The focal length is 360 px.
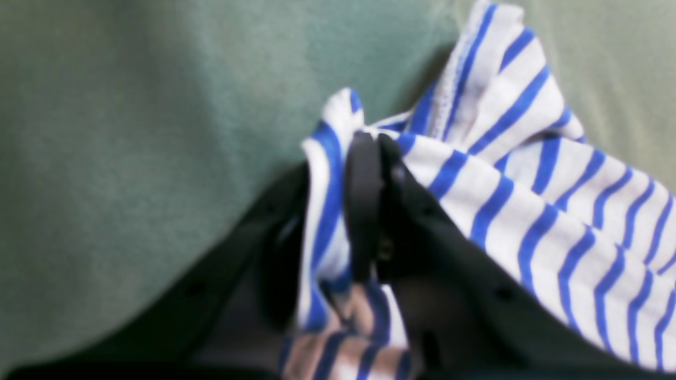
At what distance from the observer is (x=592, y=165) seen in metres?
0.166

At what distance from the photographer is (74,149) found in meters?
0.106

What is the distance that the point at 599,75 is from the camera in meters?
0.189

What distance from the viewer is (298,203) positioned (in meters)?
0.095

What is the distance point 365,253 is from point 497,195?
6.9 cm

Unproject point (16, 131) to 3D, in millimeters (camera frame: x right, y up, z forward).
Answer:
(-91, 17, 101)

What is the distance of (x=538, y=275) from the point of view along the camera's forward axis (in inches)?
6.15

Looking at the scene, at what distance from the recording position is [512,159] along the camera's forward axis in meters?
0.152

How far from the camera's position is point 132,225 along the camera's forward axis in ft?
0.366

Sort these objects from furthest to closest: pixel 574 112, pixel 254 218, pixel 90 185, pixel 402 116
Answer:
pixel 574 112, pixel 402 116, pixel 90 185, pixel 254 218

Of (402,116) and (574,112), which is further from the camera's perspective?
(574,112)

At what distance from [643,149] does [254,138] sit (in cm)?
21.5

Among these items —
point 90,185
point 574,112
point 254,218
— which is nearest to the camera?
point 254,218

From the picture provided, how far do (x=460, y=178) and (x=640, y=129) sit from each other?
14.5 centimetres

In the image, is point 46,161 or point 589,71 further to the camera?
point 589,71

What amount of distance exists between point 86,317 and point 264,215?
6.6cm

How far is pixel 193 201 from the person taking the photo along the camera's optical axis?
0.387 ft

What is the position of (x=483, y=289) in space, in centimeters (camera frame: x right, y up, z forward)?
(2.7, -1.8, 6.5)

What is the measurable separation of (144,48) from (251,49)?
0.034m

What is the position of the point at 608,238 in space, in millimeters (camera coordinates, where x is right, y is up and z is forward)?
(124, -22, 160)

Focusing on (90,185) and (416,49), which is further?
(416,49)

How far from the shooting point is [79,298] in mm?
106

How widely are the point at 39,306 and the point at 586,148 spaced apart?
216 millimetres
